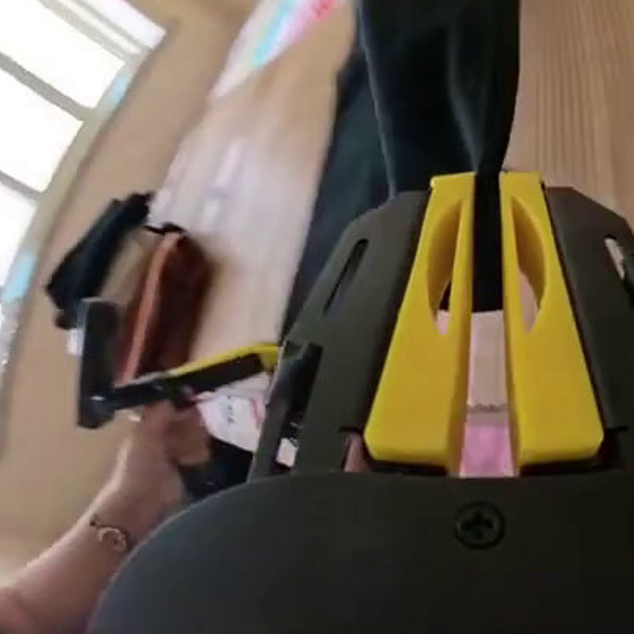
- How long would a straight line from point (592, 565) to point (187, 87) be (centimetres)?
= 253.5
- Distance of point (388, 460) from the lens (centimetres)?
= 6.8
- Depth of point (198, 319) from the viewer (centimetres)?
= 93.4
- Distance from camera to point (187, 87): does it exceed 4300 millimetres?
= no
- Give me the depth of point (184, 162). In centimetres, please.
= 156.9
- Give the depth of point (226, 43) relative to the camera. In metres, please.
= 2.247
